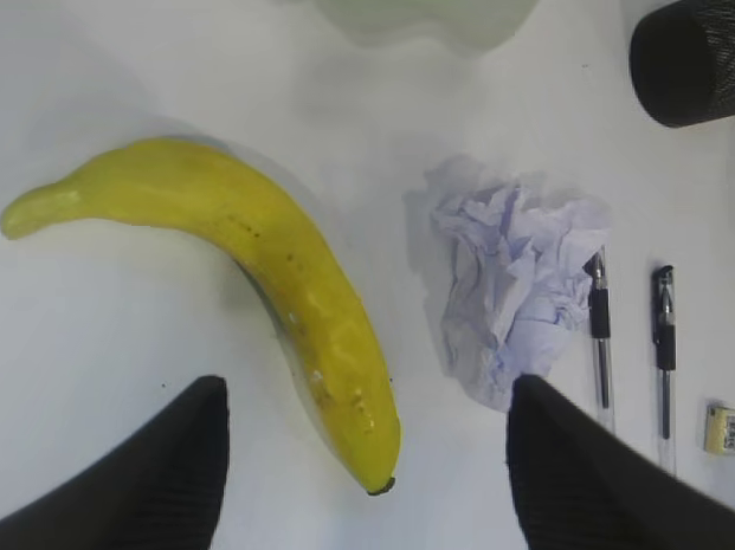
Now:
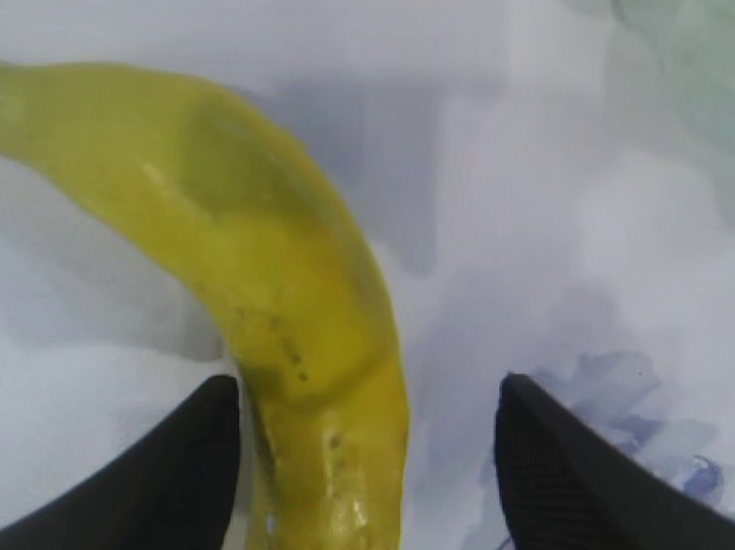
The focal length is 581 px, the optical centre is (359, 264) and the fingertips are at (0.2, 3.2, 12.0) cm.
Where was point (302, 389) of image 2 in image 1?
[260, 242]
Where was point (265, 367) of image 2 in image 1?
[239, 241]
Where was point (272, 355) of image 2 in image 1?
[238, 233]
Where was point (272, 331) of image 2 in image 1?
[232, 222]
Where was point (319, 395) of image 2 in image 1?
[269, 240]
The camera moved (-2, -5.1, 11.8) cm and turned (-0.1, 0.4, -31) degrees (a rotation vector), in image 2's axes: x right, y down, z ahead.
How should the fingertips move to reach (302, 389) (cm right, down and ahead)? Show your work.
Match in image 1: (260, 242)
Lens distortion: small
Without the rotation = (260, 242) rotated by (0.1, -0.4, 31) degrees = (282, 192)
Parallax in y = 192 - 389 = -197 px
Pixels from centre = 192 - 264 = -72 px
Depth = (focal length × move down - pixels from centre × move ahead) / parallax = (581 × (-5.1) - (-72) × 11.8) / (-197) = (-2963.1 - (-849.6)) / (-197) = -2113.5 / (-197) = 10.7 cm
Right of the camera = (x - centre x) × depth / focal length = (302 - 359) × 10.7 / 581 = -1.0 cm
Down from the camera = (y - centre y) × depth / focal length = (389 - 264) × 10.7 / 581 = 2.3 cm
From the fingertips = (right, down, depth) - fingertips = (-1.0, 2.3, 10.7) - (0.2, 3.2, 12.0) = (-1.2, -0.9, -1.3) cm
If I closed now, would that point be between the fingertips? maybe
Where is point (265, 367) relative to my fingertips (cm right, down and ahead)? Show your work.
Match in image 1: (239, 241)
Lens distortion: small
Without the rotation = (239, 241) rotated by (0.1, -0.4, 31) degrees = (264, 180)
Parallax in y = 180 - 367 = -187 px
Pixels from centre = 180 - 264 = -84 px
Depth = (focal length × move down - pixels from centre × move ahead) / parallax = (581 × (-5.1) - (-84) × 11.8) / (-187) = (-2963.1 - (-991.2)) / (-187) = -1971.9 / (-187) = 10.5 cm
Right of the camera = (x - centre x) × depth / focal length = (265 - 359) × 10.5 / 581 = -1.7 cm
Down from the camera = (y - centre y) × depth / focal length = (367 - 264) × 10.5 / 581 = 1.9 cm
From the fingertips = (right, down, depth) - fingertips = (-1.7, 1.9, 10.5) - (0.2, 3.2, 12.0) = (-1.9, -1.3, -1.5) cm
If I closed now, would that point be between the fingertips? maybe
